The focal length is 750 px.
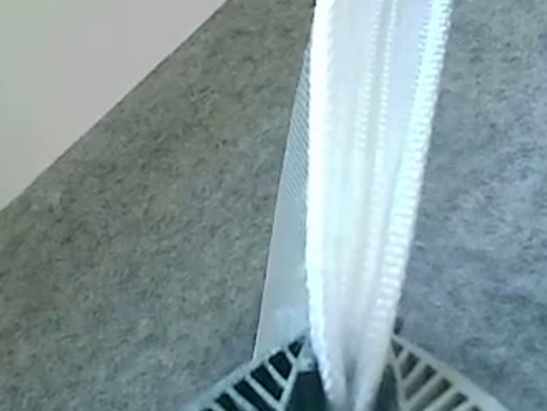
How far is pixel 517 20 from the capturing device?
1.310 feet

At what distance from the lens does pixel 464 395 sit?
0.342ft

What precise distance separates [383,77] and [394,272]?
3.5 centimetres

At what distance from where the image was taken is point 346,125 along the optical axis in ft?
0.418

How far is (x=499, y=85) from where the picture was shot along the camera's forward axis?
378mm

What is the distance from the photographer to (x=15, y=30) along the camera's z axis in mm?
456

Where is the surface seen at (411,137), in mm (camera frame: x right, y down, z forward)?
(23, -12, 127)

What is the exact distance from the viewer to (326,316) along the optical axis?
0.122 m

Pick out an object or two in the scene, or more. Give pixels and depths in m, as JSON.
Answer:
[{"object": "pouch", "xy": [369, 152], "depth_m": 0.127}]

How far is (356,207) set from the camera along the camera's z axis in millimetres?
125

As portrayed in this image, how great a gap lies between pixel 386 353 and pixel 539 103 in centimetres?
27.5

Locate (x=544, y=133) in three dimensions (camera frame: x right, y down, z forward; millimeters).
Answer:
(129, -34, 349)

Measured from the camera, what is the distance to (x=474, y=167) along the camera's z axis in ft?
1.166
